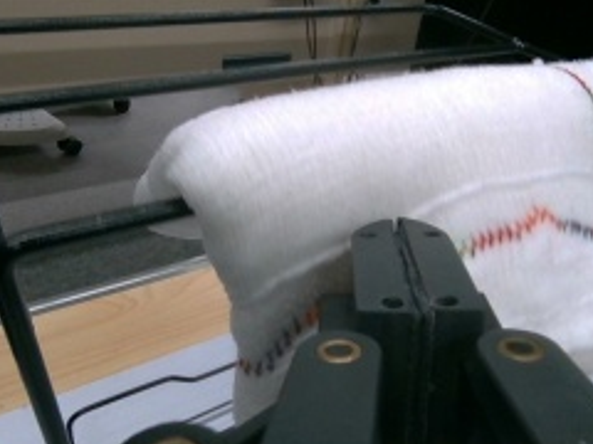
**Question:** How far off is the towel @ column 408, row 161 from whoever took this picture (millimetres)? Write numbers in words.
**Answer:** one hundred sixteen millimetres

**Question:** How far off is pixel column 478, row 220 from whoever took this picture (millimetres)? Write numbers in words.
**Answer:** one hundred twenty-three millimetres

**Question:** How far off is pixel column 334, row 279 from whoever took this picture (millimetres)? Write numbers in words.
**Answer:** one hundred millimetres

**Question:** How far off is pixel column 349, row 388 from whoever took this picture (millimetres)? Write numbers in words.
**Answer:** sixty millimetres

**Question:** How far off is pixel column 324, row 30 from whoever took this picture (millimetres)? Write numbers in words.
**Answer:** one thousand five hundred fifty millimetres

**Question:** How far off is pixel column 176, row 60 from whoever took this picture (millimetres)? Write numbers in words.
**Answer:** one thousand four hundred five millimetres

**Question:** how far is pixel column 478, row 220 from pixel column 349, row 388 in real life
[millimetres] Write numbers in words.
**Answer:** seventy-five millimetres

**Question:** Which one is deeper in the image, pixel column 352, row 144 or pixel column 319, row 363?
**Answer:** pixel column 352, row 144

